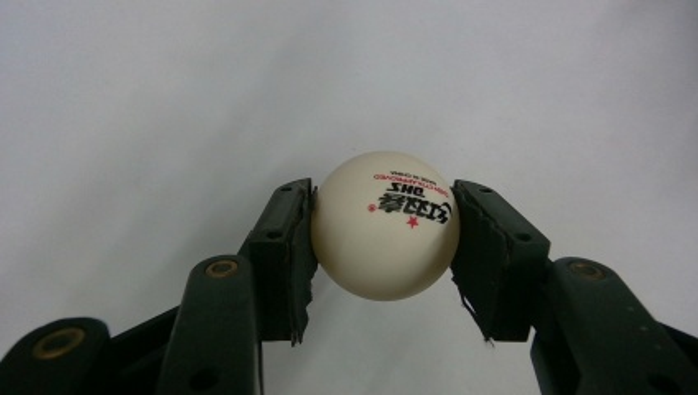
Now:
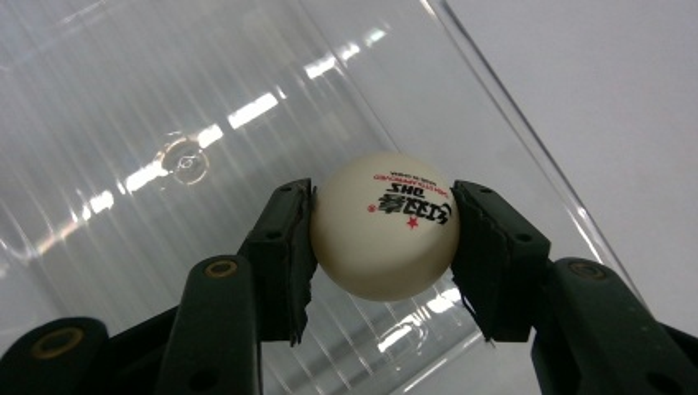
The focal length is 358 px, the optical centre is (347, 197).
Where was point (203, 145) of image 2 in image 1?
out of view
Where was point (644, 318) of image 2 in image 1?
on the gripper
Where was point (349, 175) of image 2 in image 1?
moved
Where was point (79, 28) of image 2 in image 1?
out of view
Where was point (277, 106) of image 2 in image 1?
out of view
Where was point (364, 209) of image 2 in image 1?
moved
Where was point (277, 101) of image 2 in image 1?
out of view
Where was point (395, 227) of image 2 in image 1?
moved
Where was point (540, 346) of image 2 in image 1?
on the gripper
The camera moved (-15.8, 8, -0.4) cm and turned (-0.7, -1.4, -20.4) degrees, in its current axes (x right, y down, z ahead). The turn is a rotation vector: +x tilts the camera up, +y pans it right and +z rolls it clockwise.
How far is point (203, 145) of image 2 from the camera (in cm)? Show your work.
Same point in image 1: out of view, so can't triangulate
Estimated depth ≈ 14.6 cm
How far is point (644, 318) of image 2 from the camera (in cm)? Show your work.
Same point in image 1: it moves with the camera, so can't triangulate
Estimated depth ≈ 5.7 cm
